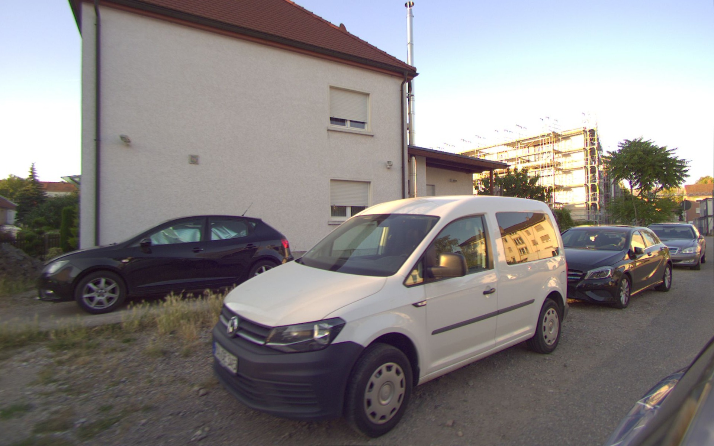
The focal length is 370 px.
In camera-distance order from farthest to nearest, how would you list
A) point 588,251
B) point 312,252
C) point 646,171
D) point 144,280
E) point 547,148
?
point 547,148 > point 646,171 > point 588,251 > point 144,280 > point 312,252

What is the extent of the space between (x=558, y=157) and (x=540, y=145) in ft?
9.57

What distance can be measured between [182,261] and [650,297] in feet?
28.9

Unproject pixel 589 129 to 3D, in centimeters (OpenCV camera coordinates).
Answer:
(2723, -990, 4233)

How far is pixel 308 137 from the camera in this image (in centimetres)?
1031

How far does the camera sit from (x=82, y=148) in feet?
25.5

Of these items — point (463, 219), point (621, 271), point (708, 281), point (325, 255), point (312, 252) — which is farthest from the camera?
point (708, 281)

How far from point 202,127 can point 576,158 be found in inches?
1826

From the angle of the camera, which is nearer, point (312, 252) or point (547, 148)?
point (312, 252)

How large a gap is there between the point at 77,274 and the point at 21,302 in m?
2.08

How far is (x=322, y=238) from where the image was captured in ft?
13.8

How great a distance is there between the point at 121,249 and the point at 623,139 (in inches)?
1038

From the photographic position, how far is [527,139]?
4650 cm

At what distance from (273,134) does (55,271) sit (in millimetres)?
5762

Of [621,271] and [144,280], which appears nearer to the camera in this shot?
[144,280]

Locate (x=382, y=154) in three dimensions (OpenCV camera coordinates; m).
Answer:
(0.95, -1.94, 11.50)

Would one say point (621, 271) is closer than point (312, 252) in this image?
No

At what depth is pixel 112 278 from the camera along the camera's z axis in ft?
18.0

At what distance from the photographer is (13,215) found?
217 ft

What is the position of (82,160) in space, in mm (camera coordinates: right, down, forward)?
(-5672, -1181, 7760)

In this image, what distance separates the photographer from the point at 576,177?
43.8 meters

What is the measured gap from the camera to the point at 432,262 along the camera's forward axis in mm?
4242

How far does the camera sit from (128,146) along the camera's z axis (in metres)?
8.20
